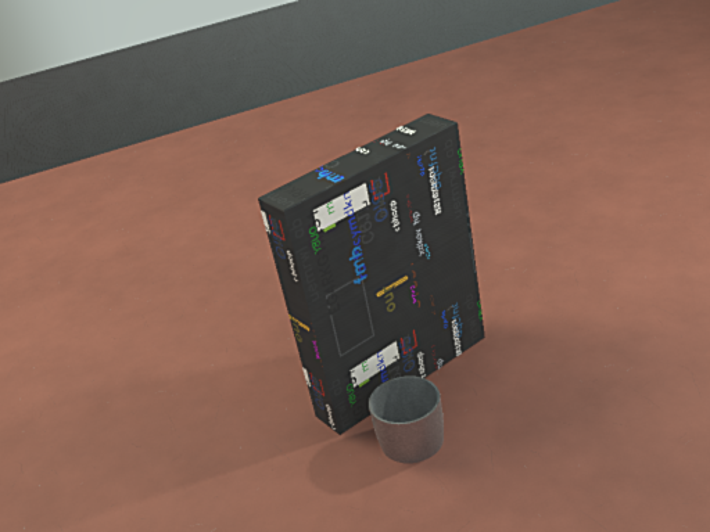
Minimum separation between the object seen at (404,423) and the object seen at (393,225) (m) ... 0.018
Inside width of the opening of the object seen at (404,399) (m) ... 0.045
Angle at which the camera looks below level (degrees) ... 31
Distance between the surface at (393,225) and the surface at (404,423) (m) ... 0.129
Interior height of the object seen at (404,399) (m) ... 0.034
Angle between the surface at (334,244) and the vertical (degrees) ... 0
